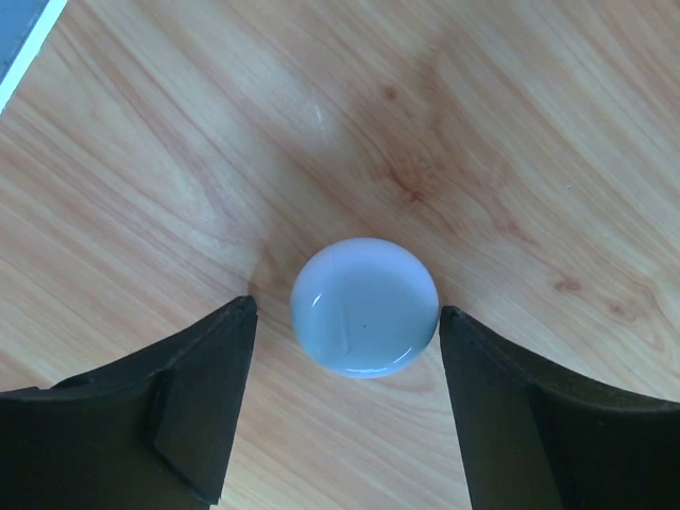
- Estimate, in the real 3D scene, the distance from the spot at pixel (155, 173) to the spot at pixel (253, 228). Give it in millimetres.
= 37
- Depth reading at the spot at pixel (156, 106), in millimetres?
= 130
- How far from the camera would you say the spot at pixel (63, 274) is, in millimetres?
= 152
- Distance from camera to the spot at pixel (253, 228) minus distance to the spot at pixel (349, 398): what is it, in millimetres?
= -25
